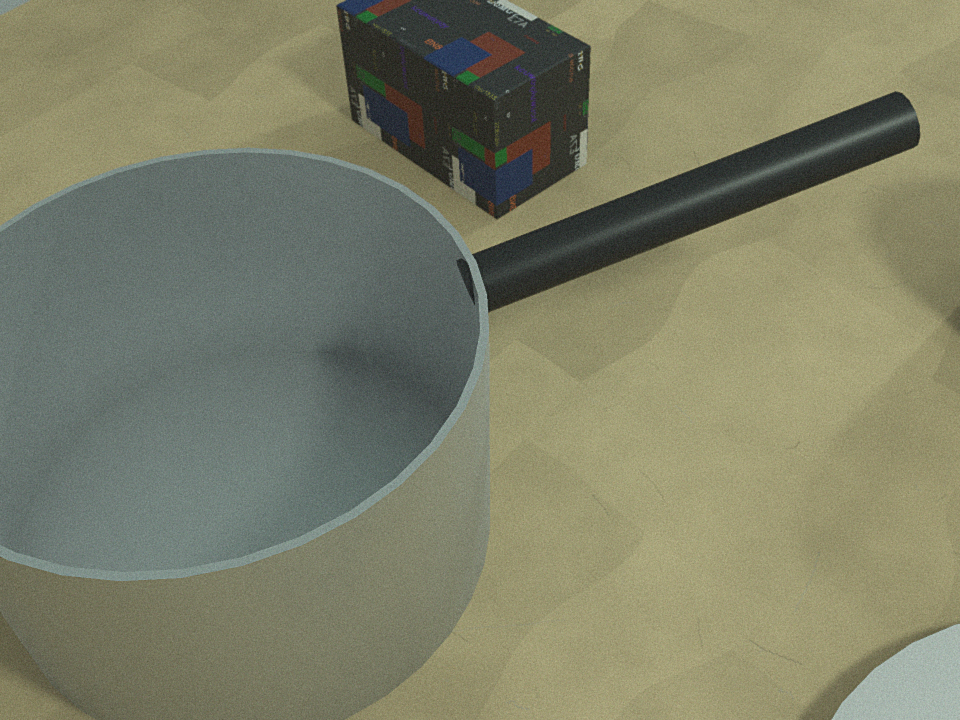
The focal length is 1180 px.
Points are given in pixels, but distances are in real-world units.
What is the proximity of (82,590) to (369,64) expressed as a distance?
0.365 metres

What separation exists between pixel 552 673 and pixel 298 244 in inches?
8.02

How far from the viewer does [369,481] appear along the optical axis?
0.494 meters

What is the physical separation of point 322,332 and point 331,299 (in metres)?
0.023

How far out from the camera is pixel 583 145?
0.627 m

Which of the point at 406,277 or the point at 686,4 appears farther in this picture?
the point at 686,4

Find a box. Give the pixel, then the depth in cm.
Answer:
[470,93], 56.7 cm

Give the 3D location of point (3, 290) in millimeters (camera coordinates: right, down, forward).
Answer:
(-181, -26, 450)

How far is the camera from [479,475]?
419 mm

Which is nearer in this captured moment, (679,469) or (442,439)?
(442,439)

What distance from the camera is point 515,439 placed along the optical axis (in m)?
0.511

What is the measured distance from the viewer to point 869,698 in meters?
0.406

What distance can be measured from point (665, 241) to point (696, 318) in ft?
0.451

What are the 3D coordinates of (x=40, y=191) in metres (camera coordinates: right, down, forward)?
(-0.238, -0.091, 0.640)

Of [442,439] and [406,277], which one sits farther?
[406,277]

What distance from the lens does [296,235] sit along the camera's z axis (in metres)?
0.495

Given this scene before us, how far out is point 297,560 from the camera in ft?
1.130

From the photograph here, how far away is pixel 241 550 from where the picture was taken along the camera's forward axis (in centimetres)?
47.2
